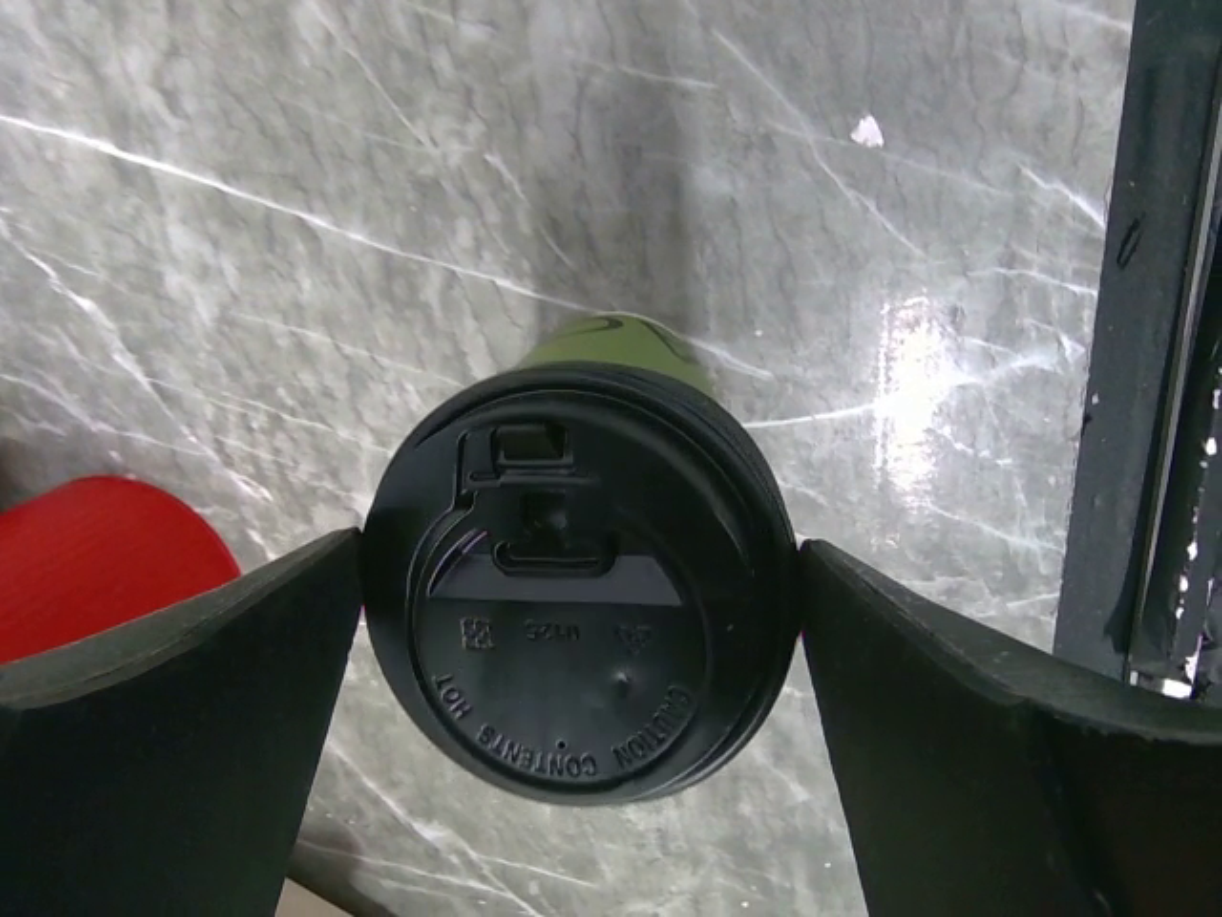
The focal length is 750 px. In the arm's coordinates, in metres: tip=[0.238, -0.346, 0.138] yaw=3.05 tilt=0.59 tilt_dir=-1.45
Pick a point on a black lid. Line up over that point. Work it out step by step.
Black lid: pixel (579, 558)
Going straight down, the gripper lands at: (578, 552)
Offset right in the image ≈ 0.003 m
Offset up in the image ≈ 0.005 m
Image right, in the arm's axes = (cos(yaw), sin(yaw)) = (cos(3.05), sin(3.05)) = (-0.996, 0.091)
Image up, in the arm's axes = (-sin(yaw), cos(yaw)) = (-0.091, -0.996)
Move = offset right × image right + offset up × image up = 0.003 × (-0.996, 0.091) + 0.005 × (-0.091, -0.996) = (-0.003, -0.005) m
Target = tip + move = (0.238, -0.346) + (-0.003, -0.005) = (0.235, -0.351) m
Length of the move = √((-0.003)² + (-0.005)²) = 0.006 m
Lined up to begin with (within 0.02 m)? 0.006 < 0.02, so yes
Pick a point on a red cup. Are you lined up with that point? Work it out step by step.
Red cup: pixel (100, 553)
Going straight down, the gripper lands at: (578, 552)
Offset right in the image ≈ -0.196 m
Offset up in the image ≈ -0.053 m
Image right, in the arm's axes = (cos(yaw), sin(yaw)) = (cos(3.05), sin(3.05)) = (-0.996, 0.091)
Image up, in the arm's axes = (-sin(yaw), cos(yaw)) = (-0.091, -0.996)
Move = offset right × image right + offset up × image up = -0.196 × (-0.996, 0.091) + (-0.053) × (-0.091, -0.996) = (0.200, 0.035) m
Target = tip + move = (0.238, -0.346) + (0.200, 0.035) = (0.438, -0.311) m
Length of the move = √(0.200² + 0.035²) = 0.203 m
Lined up (within 0.02 m)? 0.203 ≥ 0.02, so no
